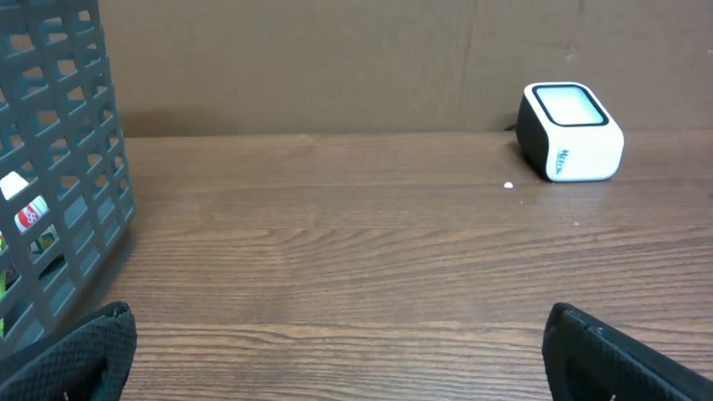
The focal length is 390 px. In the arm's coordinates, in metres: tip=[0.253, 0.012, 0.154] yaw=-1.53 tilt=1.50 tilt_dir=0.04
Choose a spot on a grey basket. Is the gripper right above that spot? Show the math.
Grey basket: pixel (61, 81)
Where the gripper would land: below the image
Gap right in the image ≈ -0.182 m
Gap up in the image ≈ 0.194 m
Image right, in the arm's axes = (cos(yaw), sin(yaw)) = (cos(-1.53), sin(-1.53)) = (0.041, -0.999)
Image up, in the arm's axes = (-sin(yaw), cos(yaw)) = (0.999, 0.041)
Move = gap right × image right + gap up × image up = -0.182 × (0.041, -0.999) + 0.194 × (0.999, 0.041) = (0.186, 0.190) m
New position = tip + move = (0.253, 0.012) + (0.186, 0.190) = (0.439, 0.202) m
Distance to move = √(0.186² + 0.190²) = 0.266 m
Lined up (within 0.02 m)? 0.266 ≥ 0.02, so no
